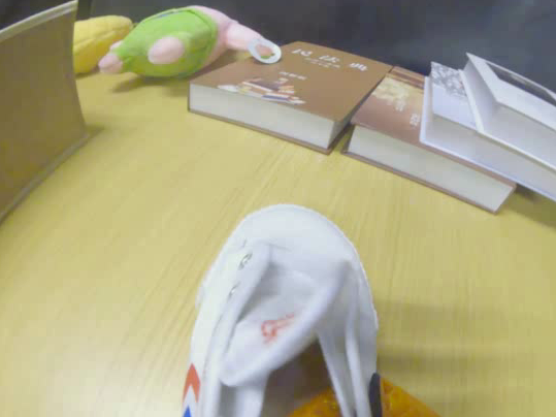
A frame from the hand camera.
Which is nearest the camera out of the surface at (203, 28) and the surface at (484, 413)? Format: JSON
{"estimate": "surface at (484, 413)"}
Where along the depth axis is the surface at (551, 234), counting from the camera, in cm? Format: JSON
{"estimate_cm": 28.9}
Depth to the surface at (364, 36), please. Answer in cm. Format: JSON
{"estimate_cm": 62.3}
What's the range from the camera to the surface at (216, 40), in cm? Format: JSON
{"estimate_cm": 39.3}
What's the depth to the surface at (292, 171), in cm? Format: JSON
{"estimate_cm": 30.2}
